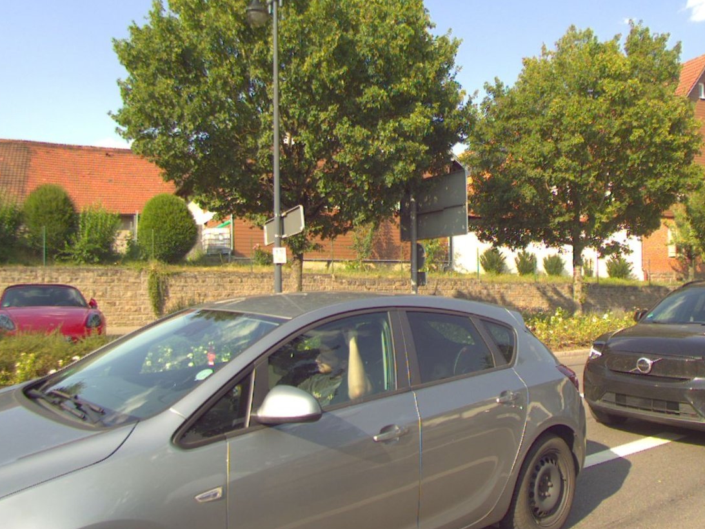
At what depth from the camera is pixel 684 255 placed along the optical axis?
3377 cm

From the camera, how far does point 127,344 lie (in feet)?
11.7

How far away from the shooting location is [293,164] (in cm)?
1381

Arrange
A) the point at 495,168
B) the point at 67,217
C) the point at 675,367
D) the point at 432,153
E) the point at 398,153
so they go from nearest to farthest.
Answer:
the point at 675,367, the point at 398,153, the point at 432,153, the point at 495,168, the point at 67,217

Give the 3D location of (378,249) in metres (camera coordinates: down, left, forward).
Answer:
(-0.63, -1.19, 28.50)

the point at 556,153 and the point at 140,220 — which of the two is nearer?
the point at 556,153

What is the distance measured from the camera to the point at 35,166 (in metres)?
39.4

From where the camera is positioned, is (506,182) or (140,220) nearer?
(506,182)

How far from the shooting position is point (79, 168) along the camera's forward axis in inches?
1601

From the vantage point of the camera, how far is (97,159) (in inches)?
1661

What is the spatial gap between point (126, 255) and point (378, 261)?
10710mm

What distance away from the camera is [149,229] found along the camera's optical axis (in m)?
22.4

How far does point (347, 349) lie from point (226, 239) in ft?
76.6

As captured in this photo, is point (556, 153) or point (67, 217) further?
point (67, 217)

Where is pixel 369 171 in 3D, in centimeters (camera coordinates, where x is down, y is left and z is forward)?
(-182, -35, 1317)

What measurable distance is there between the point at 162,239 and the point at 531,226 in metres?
12.4

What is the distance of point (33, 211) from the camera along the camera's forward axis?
2124 cm

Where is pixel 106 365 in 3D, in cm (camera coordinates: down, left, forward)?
(51, 129, 338)

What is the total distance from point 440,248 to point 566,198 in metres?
10.5

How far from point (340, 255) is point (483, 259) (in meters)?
7.06

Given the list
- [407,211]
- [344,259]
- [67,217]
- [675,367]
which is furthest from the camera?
[344,259]

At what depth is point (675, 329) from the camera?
6.42 metres

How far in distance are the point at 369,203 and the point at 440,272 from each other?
15106 millimetres
